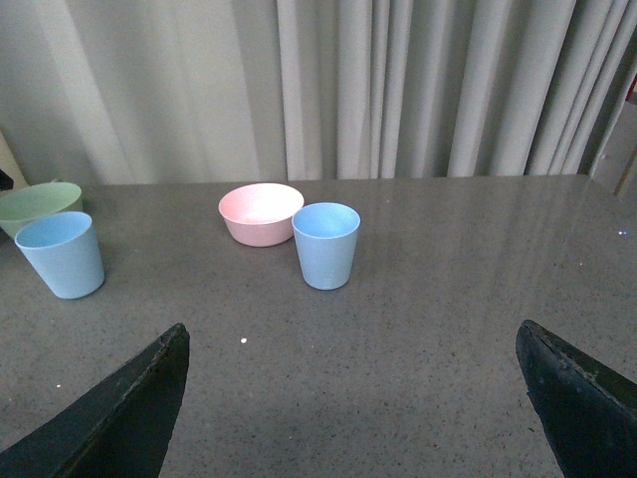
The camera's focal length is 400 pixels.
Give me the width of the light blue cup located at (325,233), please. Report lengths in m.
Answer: 0.065 metres
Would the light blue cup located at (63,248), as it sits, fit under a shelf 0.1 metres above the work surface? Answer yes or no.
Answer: yes
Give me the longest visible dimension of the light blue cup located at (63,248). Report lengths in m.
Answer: 0.102 metres
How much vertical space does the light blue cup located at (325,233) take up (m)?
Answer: 0.079 metres
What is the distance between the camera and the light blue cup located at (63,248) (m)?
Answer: 0.418 metres
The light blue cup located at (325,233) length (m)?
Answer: 0.104 metres
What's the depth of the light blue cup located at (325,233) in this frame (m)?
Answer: 0.492 metres
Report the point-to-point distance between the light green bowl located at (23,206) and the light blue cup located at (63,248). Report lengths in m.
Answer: 0.285 metres
